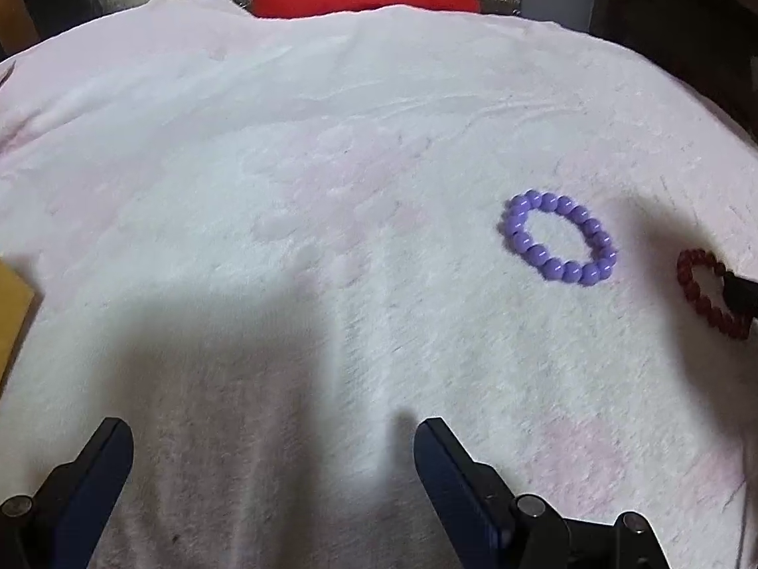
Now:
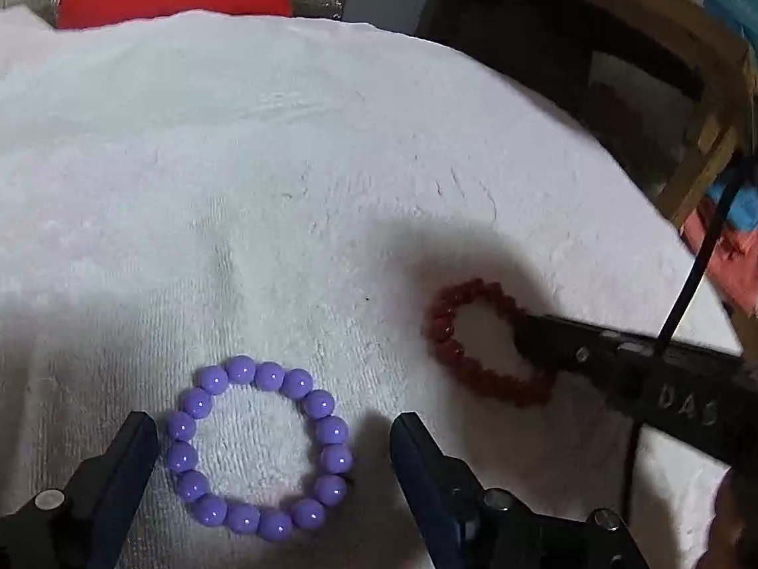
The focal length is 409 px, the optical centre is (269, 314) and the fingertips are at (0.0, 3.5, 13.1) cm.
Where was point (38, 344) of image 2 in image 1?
[355, 294]
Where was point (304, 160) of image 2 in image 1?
[553, 154]
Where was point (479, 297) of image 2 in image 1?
[703, 263]
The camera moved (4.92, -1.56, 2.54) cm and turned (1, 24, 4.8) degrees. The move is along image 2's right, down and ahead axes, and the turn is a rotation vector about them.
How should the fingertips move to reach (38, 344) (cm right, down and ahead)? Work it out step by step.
Same point in image 1: (355, 294)
Lens distortion: too large to triangulate
Depth by eye ~ 13.1 cm
Right of the camera ~ -8.4 cm
Down from the camera ~ 1.1 cm
Offset = (right, down, depth) - fingertips = (-8.4, 1.1, 13.1) - (0.0, 3.5, 13.1) = (-8.4, -2.4, 0.0) cm
Between the fingers? no
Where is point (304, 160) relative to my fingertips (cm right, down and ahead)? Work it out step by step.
Same point in image 1: (553, 154)
Lens distortion: too large to triangulate
Depth by eye ~ 20.7 cm
Right of the camera ~ 1.8 cm
Down from the camera ~ -8.2 cm
Offset = (right, down, depth) - fingertips = (1.8, -8.2, 20.7) - (0.0, 3.5, 13.1) = (1.8, -11.7, 7.6) cm
Between the fingers? no
